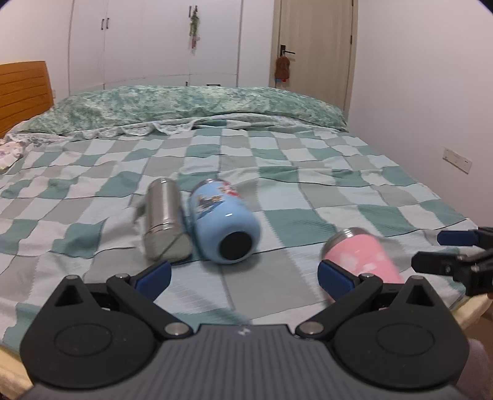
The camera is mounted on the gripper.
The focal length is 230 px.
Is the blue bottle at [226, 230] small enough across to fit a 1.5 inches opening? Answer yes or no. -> No
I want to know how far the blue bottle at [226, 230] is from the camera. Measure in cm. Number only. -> 26.5
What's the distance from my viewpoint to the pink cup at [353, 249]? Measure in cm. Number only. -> 22.7
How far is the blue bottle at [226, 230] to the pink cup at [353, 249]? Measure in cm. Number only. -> 14.5
